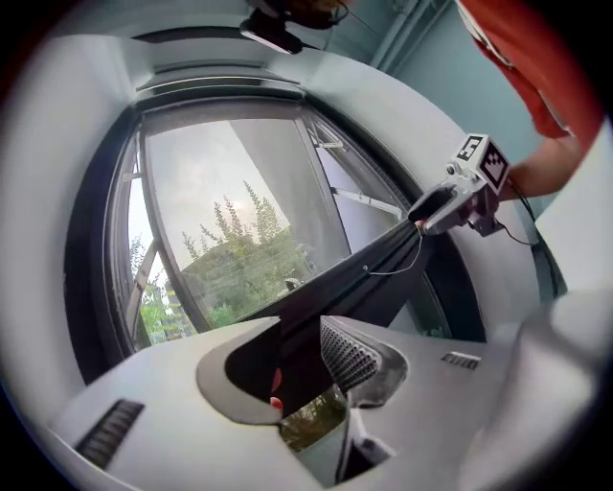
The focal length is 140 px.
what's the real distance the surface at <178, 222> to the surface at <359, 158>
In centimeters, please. 64.0 centimeters.
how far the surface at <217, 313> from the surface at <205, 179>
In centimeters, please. 45.0 centimeters.
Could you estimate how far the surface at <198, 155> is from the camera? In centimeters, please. 39.6 centimeters.
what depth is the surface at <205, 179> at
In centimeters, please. 41.2 centimeters.
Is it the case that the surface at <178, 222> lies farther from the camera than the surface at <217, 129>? No.
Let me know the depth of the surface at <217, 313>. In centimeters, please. 41.6 centimeters.
